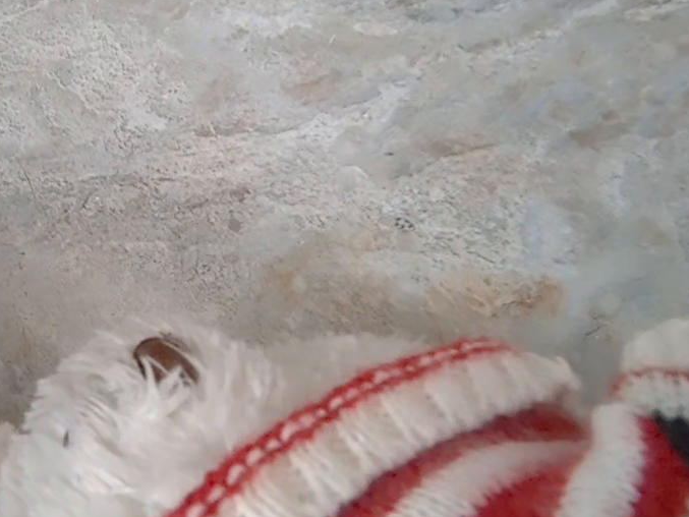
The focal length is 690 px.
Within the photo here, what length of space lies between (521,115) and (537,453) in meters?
0.158

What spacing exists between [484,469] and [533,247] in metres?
0.131

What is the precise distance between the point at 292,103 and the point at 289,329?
3.69 inches

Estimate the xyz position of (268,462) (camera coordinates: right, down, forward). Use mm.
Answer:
(-13, 32, 115)

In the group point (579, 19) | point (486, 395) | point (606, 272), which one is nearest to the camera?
point (486, 395)

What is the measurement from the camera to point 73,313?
0.818ft

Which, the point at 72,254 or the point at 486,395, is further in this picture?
the point at 72,254

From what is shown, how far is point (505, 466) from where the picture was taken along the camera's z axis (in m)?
0.136

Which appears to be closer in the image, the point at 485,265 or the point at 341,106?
the point at 485,265

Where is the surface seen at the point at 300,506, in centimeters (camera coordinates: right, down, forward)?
(-0.8, 3.8, 11.4)

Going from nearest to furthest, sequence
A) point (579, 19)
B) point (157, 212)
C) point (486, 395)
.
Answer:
1. point (486, 395)
2. point (157, 212)
3. point (579, 19)

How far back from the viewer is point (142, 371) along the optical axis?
12.5cm

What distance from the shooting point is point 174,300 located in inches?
9.85

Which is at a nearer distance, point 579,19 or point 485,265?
point 485,265

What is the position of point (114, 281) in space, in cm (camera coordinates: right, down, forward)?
(-8.8, 0.9, 25.5)

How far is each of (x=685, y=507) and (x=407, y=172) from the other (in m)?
0.145

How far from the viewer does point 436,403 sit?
0.134 meters

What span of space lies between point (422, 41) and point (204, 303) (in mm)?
131

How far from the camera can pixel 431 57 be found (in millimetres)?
294

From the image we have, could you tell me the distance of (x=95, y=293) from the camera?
0.830 feet

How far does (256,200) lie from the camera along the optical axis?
26.9 cm

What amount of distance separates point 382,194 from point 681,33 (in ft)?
0.360

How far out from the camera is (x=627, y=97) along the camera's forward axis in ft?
0.913
